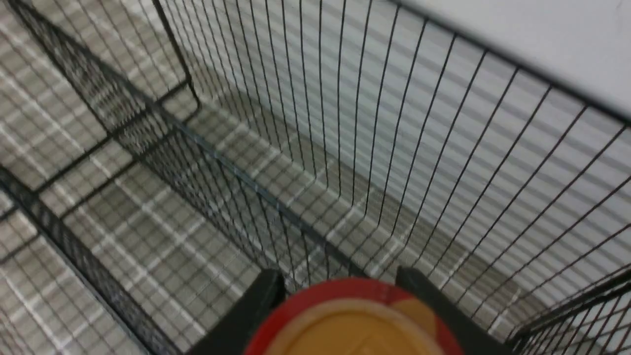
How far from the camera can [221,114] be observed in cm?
47.8

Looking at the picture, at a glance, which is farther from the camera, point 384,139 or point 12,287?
point 12,287

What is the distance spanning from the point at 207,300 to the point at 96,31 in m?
0.381

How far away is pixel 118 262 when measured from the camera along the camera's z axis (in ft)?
1.295

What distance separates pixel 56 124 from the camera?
481 mm

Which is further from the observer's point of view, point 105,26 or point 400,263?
point 105,26

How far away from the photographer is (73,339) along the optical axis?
361 mm

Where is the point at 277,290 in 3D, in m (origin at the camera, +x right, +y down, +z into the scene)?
(-0.011, 0.024, 0.102)

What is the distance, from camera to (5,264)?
0.397m

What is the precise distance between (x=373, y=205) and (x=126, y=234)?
0.226 meters

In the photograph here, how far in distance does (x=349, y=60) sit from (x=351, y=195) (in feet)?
0.473

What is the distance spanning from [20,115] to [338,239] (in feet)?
1.243

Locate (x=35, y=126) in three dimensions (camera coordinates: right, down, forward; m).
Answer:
(-0.310, -0.063, 0.481)

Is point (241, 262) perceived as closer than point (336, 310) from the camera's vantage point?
No

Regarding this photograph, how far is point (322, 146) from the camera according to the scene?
0.440 m

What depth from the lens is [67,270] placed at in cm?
39.3

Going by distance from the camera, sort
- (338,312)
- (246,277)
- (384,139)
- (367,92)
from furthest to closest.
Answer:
1. (246,277)
2. (384,139)
3. (367,92)
4. (338,312)

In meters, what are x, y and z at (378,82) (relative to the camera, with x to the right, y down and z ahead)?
(0.036, -0.069, 0.300)

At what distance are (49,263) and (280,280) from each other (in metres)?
0.374

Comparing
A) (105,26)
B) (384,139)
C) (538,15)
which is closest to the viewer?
(538,15)

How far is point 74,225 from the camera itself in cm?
41.6

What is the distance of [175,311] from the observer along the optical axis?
36.9 centimetres

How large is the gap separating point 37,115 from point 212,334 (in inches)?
20.11
